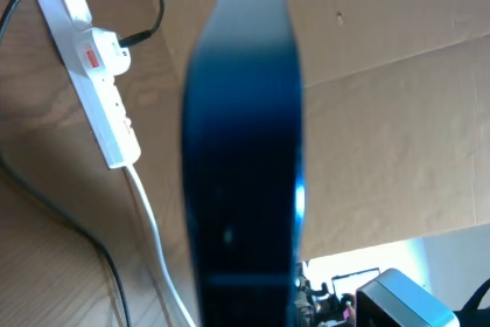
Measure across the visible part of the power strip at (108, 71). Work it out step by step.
True size ≈ 6.5 cm
Edges: (75, 86), (129, 63)
Size in the image = √((129 - 75)² + (86 - 63)²) = 59 px
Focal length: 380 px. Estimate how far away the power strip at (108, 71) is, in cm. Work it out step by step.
Depth = focal length × true size / size in the image = 380 × 6.5 / 59 = 41.9 cm
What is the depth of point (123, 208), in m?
0.473
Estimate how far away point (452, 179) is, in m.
0.866
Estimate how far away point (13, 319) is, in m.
0.276
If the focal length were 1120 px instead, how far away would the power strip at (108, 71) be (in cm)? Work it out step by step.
Depth = focal length × true size / size in the image = 1120 × 6.5 / 59 = 123.4 cm
